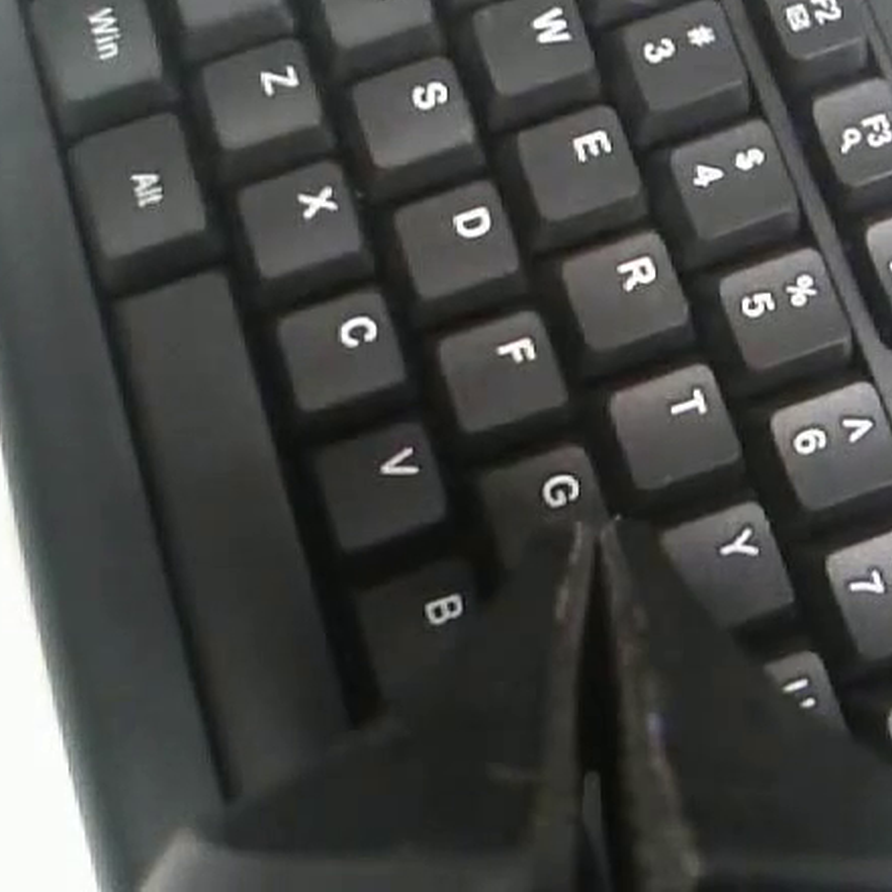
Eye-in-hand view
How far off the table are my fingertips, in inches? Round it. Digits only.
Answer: 1
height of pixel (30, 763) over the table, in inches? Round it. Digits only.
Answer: 0
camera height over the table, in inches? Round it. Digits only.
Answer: 6
